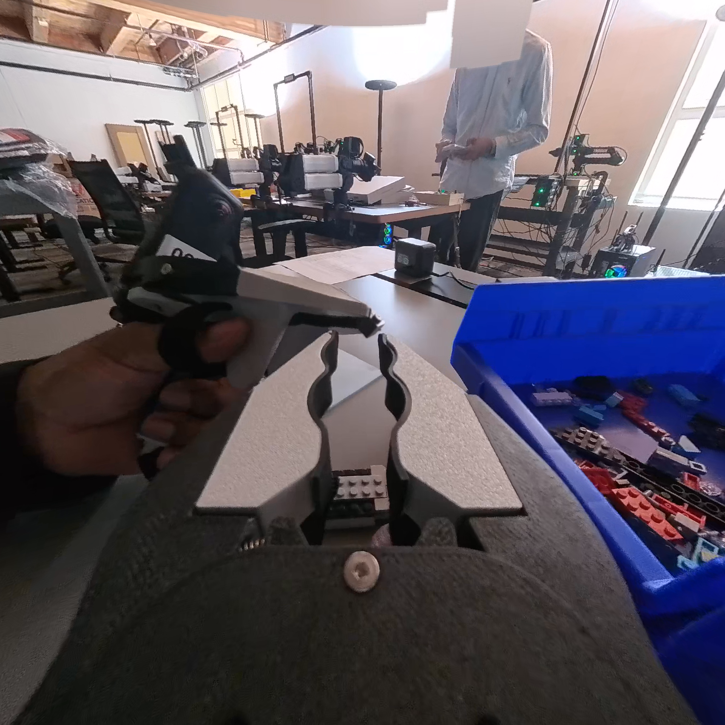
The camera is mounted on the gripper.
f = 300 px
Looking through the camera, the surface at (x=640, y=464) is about 22 cm away.
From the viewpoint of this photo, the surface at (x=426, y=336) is 39 cm away.
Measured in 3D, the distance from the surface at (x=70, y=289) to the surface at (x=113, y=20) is 503 cm.
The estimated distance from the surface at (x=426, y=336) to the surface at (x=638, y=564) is 30 cm.
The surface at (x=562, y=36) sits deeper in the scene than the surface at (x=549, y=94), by 131 cm.
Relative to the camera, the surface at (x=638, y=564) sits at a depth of 12 cm.
